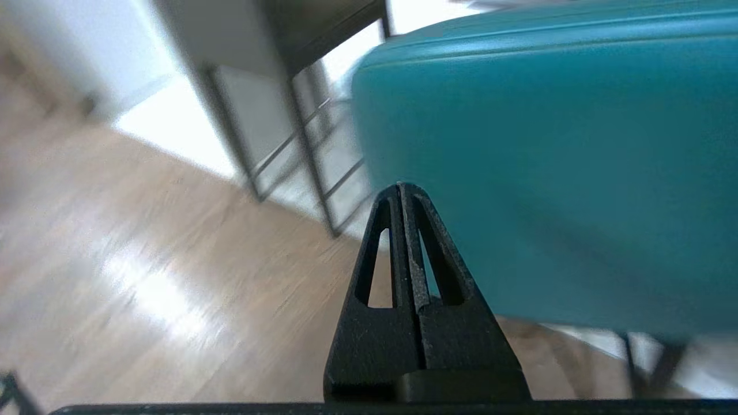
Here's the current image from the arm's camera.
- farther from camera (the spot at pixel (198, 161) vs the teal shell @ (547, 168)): the spot at pixel (198, 161)
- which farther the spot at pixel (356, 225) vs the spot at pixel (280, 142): the spot at pixel (280, 142)
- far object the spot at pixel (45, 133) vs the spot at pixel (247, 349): the spot at pixel (45, 133)
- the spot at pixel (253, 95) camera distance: 137 centimetres
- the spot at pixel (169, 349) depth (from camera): 101 centimetres
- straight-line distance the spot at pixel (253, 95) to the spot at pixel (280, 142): 23 centimetres
